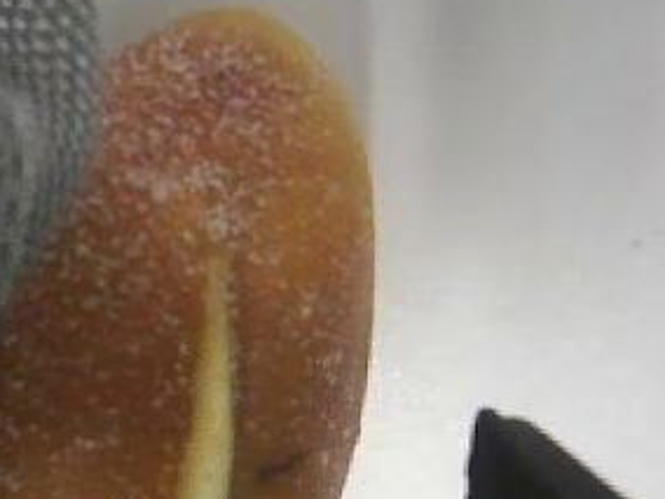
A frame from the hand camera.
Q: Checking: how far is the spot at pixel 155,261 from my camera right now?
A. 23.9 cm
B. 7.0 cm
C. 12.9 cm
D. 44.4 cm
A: C. 12.9 cm
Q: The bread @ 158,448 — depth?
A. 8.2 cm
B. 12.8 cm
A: B. 12.8 cm
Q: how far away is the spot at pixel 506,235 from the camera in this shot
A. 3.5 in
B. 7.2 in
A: B. 7.2 in
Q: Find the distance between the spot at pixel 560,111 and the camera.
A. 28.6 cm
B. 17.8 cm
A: B. 17.8 cm
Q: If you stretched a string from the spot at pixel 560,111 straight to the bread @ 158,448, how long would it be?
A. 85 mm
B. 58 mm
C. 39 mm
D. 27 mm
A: A. 85 mm
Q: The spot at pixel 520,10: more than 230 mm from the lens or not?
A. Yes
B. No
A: B. No
